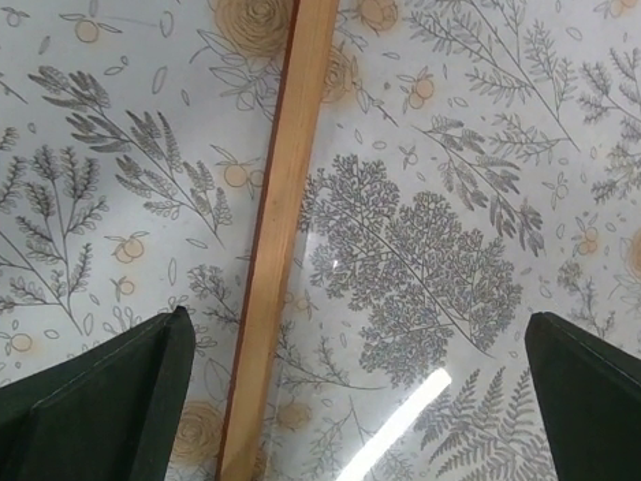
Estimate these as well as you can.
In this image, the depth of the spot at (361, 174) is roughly twelve inches.
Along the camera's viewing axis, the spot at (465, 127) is twelve inches out.
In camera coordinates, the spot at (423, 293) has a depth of thirteen inches.
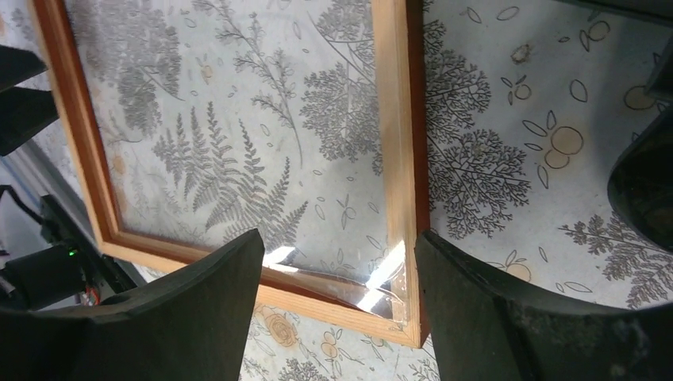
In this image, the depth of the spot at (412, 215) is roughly six inches.
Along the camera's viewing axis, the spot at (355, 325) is eight inches out.
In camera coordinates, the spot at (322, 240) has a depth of eight inches.
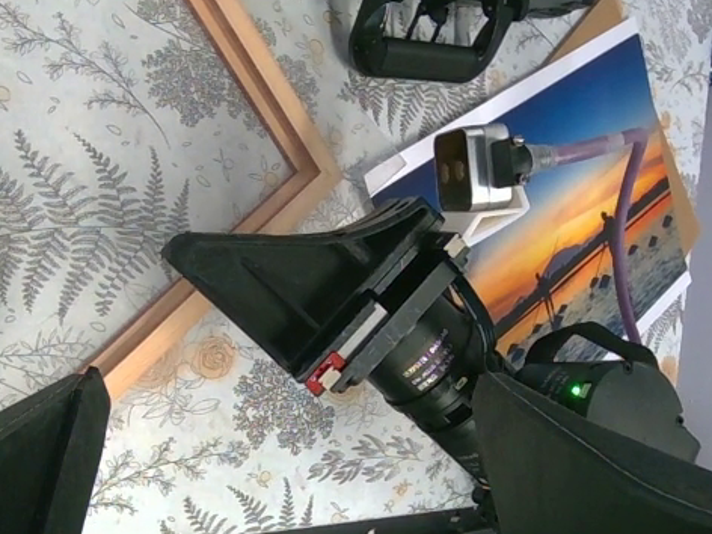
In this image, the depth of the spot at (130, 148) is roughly fourteen inches.
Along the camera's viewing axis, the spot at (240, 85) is sixteen inches out.
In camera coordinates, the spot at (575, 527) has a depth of four inches.
